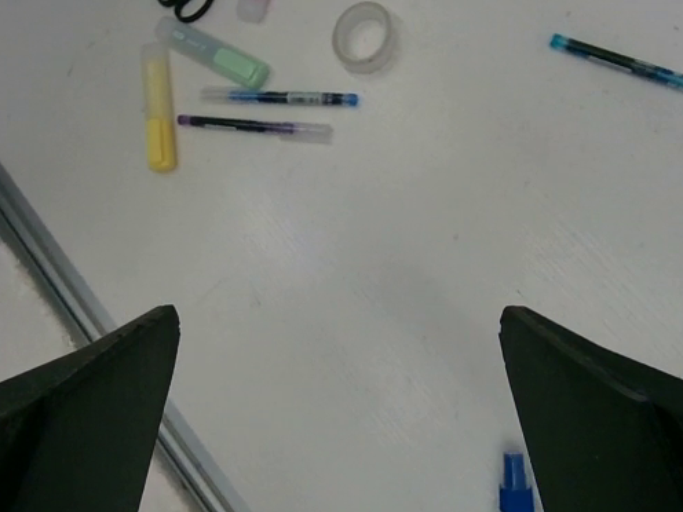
closest to lens, the point at (x=552, y=472) or the point at (x=672, y=251) ... The point at (x=552, y=472).
the point at (x=470, y=69) camera range ... 40.6 cm.
the point at (x=221, y=332) z distance from camera ... 45.3 cm.
straight-line distance the point at (x=552, y=472) to the point at (x=0, y=47) ... 63.4 cm.
the point at (x=463, y=275) camera range ... 39.9 cm.
camera range to the point at (x=573, y=186) ... 38.1 cm.
